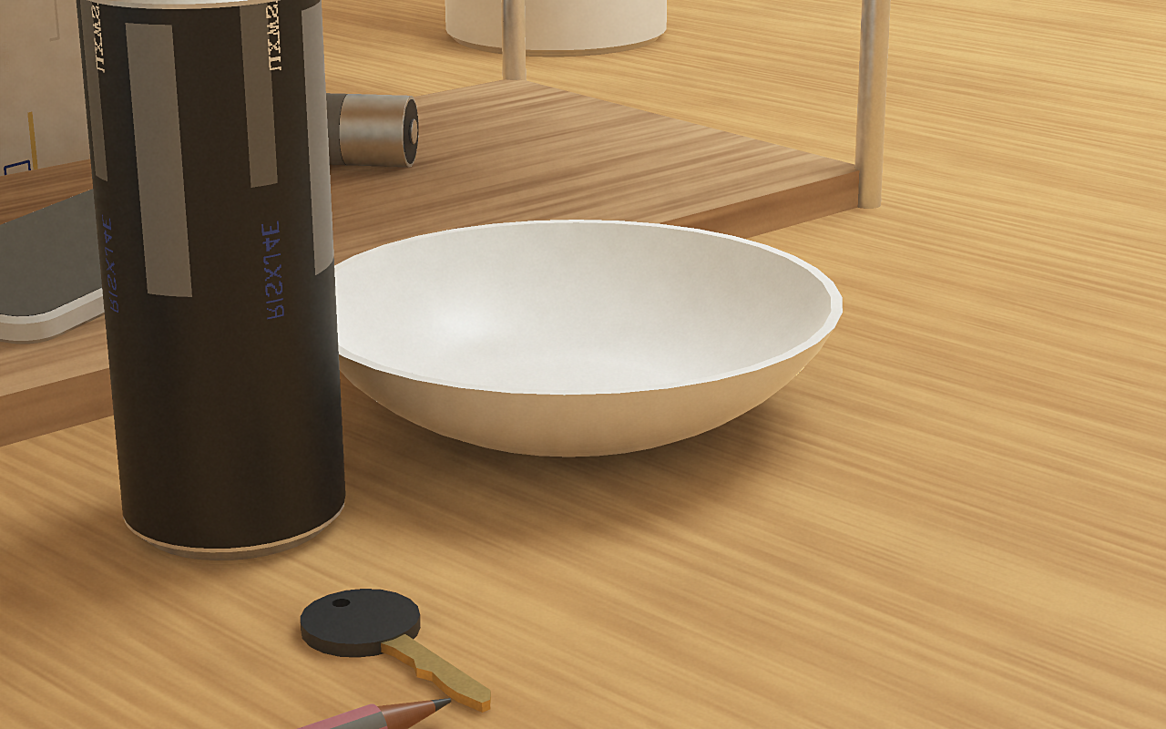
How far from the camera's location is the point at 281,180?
1.476 feet

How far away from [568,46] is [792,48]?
0.365 feet

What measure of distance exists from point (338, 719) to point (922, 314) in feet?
0.985

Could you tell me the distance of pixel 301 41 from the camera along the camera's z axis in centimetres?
44.6

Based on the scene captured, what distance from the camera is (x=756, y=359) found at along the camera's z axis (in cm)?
57.0

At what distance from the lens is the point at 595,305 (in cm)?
61.1

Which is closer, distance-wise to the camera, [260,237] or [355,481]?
[260,237]

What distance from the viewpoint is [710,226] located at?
0.701m

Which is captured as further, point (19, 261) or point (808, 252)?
point (808, 252)

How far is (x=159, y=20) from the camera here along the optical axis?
0.430 meters

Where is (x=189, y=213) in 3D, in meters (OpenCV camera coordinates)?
(-0.085, -0.033, 0.444)

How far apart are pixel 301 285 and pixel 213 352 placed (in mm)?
25

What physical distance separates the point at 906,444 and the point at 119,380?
20.4cm

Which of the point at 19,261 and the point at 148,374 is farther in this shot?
the point at 19,261

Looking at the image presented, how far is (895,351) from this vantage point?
60.8cm

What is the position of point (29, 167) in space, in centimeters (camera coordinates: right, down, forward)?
(-20.8, -7.4, 77.5)

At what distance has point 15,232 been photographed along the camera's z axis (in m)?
0.649
